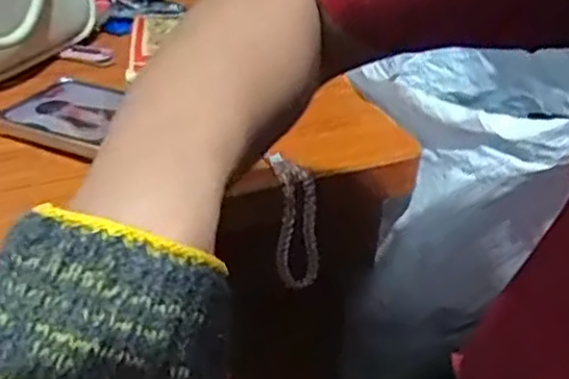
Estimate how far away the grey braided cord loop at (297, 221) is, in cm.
49.0
